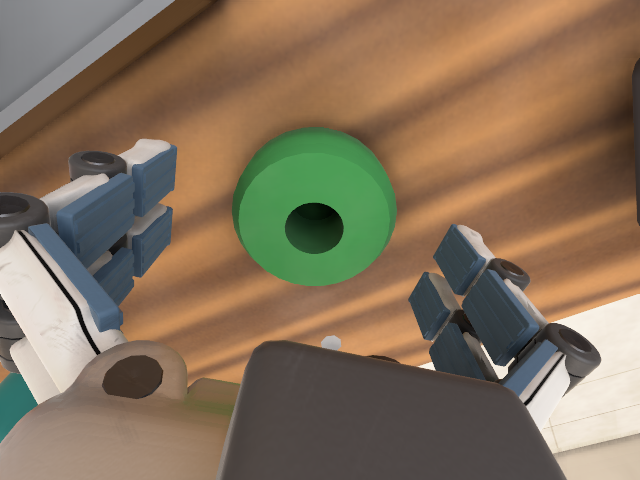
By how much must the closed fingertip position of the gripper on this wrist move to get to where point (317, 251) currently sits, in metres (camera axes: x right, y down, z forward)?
(0.004, 0.009, 0.013)

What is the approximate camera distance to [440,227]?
197 mm

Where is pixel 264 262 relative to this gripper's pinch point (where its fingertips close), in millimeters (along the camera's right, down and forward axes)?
(-23, 15, 16)

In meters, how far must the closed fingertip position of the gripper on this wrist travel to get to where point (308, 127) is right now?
0.051

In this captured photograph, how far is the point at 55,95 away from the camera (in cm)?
13.0

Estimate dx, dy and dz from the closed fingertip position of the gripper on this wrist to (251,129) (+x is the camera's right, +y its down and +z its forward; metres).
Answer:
(-0.030, -0.053, 0.017)

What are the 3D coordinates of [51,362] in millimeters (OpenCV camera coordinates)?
(-45, 20, 54)

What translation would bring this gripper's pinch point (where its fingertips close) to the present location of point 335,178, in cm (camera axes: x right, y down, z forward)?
(1.2, -2.4, -0.7)

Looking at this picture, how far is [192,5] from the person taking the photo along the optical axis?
12.6 cm

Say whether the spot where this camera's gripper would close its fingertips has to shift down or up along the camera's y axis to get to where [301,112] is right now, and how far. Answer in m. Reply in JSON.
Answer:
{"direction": "up", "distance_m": 0.060}

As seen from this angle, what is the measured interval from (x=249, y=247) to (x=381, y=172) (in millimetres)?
73

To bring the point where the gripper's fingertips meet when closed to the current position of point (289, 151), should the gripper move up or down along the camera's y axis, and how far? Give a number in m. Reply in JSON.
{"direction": "up", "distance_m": 0.034}

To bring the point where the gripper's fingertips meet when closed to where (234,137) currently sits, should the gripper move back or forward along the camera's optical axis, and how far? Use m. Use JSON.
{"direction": "forward", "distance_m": 0.019}

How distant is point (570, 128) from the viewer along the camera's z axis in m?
0.168

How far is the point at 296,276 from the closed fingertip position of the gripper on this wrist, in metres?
0.031

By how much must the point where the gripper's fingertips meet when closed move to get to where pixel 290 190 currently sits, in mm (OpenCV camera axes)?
(-8, -19, -5)

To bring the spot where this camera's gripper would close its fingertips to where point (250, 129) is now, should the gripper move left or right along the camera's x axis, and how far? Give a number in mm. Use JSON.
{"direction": "left", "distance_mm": 31}

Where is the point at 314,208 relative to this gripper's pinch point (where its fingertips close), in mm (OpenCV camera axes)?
(2, -15, 39)

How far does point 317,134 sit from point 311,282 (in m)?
0.075

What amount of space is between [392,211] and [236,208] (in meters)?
0.074
